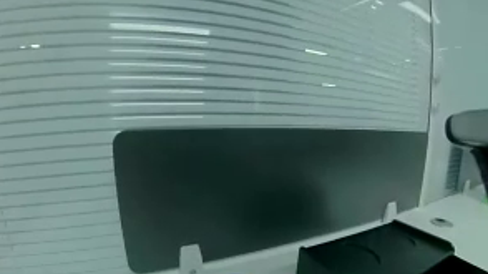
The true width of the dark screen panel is 24 centimetres.
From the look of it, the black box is 34 centimetres from the camera.
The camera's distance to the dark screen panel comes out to 45 centimetres.
